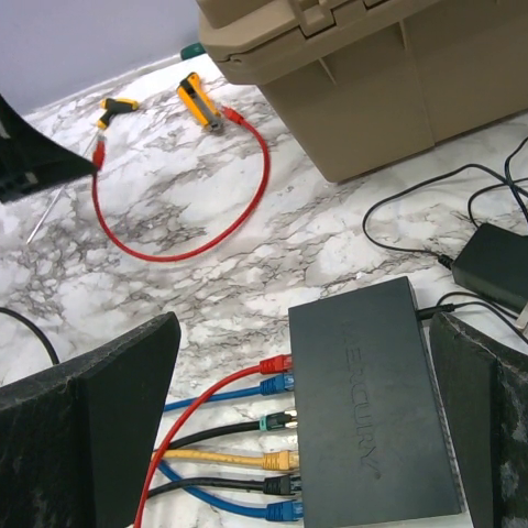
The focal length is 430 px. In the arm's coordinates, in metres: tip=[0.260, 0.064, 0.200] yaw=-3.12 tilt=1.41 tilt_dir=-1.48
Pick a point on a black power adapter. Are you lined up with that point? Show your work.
Black power adapter: pixel (505, 266)
Going straight down, the gripper lands at: (410, 413)
Gap right in the picture ≈ 0.077 m
Gap up in the picture ≈ 0.088 m
Picture right, in the arm's axes = (cos(yaw), sin(yaw)) = (cos(-3.12), sin(-3.12)) = (-1.000, -0.022)
Picture up, in the arm's axes = (-sin(yaw), cos(yaw)) = (0.022, -1.000)
Move = gap right × picture right + gap up × picture up = 0.077 × (-1.000, -0.022) + 0.088 × (0.022, -1.000) = (-0.075, -0.090) m
Goal = tip + move = (0.260, 0.064) + (-0.075, -0.090) = (0.185, -0.026) m
Length of the move = √((-0.075)² + (-0.090)²) = 0.117 m
Lined up (within 0.02 m)? 0.117 ≥ 0.02, so no
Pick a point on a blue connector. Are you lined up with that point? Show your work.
Blue connector: pixel (289, 510)
Going straight down, the gripper lands at: (410, 413)
Gap right in the picture ≈ -0.091 m
Gap up in the picture ≈ -0.055 m
Picture right, in the arm's axes = (cos(yaw), sin(yaw)) = (cos(-3.12), sin(-3.12)) = (-1.000, -0.022)
Picture up, in the arm's axes = (-sin(yaw), cos(yaw)) = (0.022, -1.000)
Move = gap right × picture right + gap up × picture up = -0.091 × (-1.000, -0.022) + (-0.055) × (0.022, -1.000) = (0.090, 0.057) m
Goal = tip + move = (0.260, 0.064) + (0.090, 0.057) = (0.350, 0.121) m
Length of the move = √(0.090² + 0.057²) = 0.107 m
Lined up (within 0.02 m)? 0.107 ≥ 0.02, so no
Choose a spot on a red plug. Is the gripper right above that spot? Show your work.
Red plug: pixel (279, 363)
Going straight down, the gripper lands at: (410, 413)
Gap right in the picture ≈ -0.101 m
Gap up in the picture ≈ 0.048 m
Picture right, in the arm's axes = (cos(yaw), sin(yaw)) = (cos(-3.12), sin(-3.12)) = (-1.000, -0.022)
Picture up, in the arm's axes = (-sin(yaw), cos(yaw)) = (0.022, -1.000)
Move = gap right × picture right + gap up × picture up = -0.101 × (-1.000, -0.022) + 0.048 × (0.022, -1.000) = (0.102, -0.046) m
Goal = tip + move = (0.260, 0.064) + (0.102, -0.046) = (0.362, 0.018) m
Length of the move = √(0.102² + (-0.046)²) = 0.112 m
Lined up (within 0.02 m)? 0.112 ≥ 0.02, so no
